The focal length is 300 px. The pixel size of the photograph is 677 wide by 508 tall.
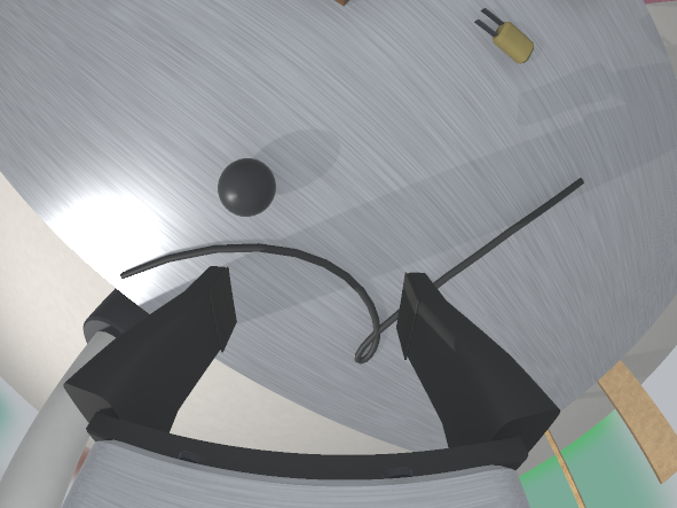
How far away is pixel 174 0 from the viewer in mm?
141

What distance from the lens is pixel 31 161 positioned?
178 millimetres

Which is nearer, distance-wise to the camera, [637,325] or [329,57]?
[329,57]

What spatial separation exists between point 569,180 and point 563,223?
4.2 centimetres

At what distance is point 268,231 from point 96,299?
1.63 metres

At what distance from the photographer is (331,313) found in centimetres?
26.2

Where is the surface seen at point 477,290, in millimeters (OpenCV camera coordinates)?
(130, 34, 258)

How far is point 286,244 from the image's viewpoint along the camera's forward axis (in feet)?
0.76

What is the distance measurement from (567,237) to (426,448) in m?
0.37

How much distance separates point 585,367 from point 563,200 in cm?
32.1

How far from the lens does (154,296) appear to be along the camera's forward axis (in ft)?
0.82

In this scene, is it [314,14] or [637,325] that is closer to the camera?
[314,14]

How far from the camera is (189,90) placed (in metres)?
0.17

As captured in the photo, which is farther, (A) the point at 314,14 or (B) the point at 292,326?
(B) the point at 292,326

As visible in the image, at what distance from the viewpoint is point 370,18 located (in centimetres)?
16.0

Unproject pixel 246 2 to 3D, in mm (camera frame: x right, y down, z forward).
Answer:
(-63, -176, 149)

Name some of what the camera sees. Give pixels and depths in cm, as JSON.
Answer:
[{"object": "charger", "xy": [509, 38], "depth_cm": 14.9}, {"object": "ball", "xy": [246, 187], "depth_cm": 17.2}]

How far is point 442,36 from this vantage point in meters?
0.16
